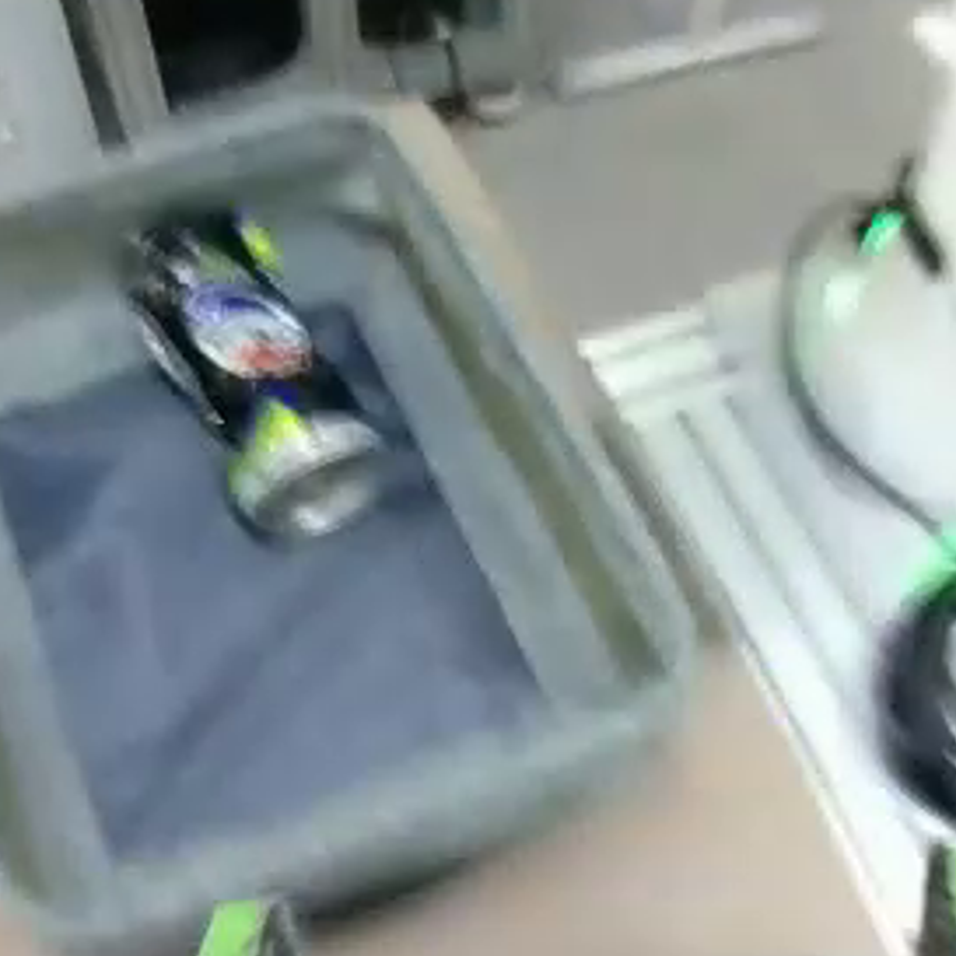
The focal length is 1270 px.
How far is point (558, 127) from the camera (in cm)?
176.3
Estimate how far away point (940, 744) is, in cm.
54.9
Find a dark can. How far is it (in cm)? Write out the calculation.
Pixel: (232, 344)
Edges: (195, 405), (308, 343)
Size in the image = √((308 − 195)² + (405 − 343)²) = 129 px
Real size ≈ 4.8 cm
Distance from the camera = focal length × real size / size in the image = 1270 × 4.8 / 129 = 47.3 cm
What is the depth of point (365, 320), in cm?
51.2
